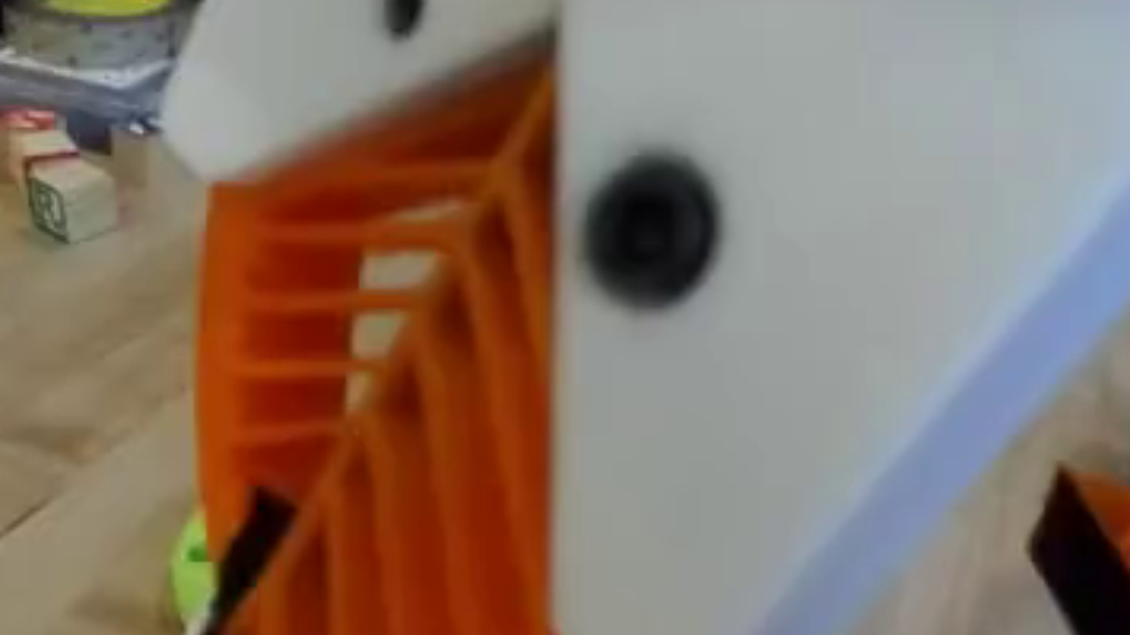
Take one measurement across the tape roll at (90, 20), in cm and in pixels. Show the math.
True span ~ 9.7 cm
Edge pixels: (4, 20), (176, 20)
Apparent span = 176 - 4 = 172 px
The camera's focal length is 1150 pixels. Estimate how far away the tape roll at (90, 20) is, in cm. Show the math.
Depth = focal length * true span / apparent span = 1150 * 9.7 / 172 = 64.9 cm
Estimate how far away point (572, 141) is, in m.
0.098
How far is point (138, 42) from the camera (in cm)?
68.4
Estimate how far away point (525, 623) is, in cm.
11.1
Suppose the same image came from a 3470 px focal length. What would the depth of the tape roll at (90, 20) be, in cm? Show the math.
Depth = focal length * true span / apparent span = 3470 * 9.7 / 172 = 195.7 cm
